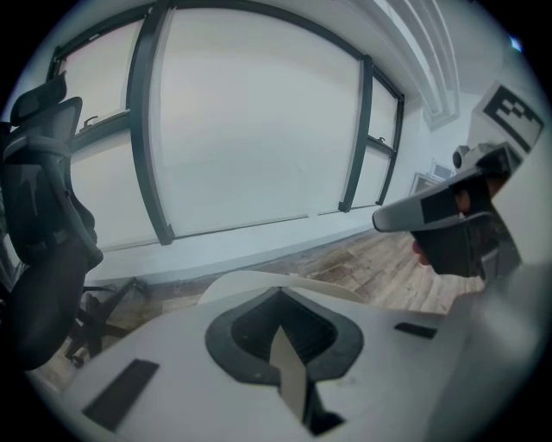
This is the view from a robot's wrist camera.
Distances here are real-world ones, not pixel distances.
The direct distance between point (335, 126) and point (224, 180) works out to 0.969m.
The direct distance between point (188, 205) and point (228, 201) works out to 0.272m.
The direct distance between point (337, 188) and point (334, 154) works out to 0.340m.
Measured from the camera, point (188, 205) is 0.752m away.
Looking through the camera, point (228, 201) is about 0.852m away.
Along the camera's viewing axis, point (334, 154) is 1.007m out.
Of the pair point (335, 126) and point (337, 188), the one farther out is point (337, 188).
